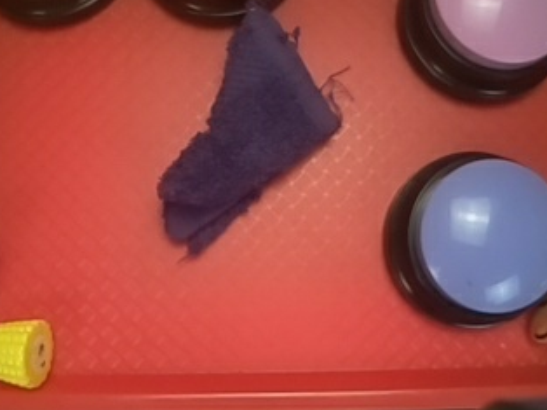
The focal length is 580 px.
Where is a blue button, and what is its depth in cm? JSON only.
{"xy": [486, 234], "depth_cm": 25.9}
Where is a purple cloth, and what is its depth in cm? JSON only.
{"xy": [243, 129], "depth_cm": 28.3}
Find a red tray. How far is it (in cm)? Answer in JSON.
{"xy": [72, 123], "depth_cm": 29.0}
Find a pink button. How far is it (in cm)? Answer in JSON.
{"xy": [500, 0], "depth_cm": 26.2}
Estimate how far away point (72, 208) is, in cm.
28.8
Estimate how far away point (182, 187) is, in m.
0.283
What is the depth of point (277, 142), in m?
0.284
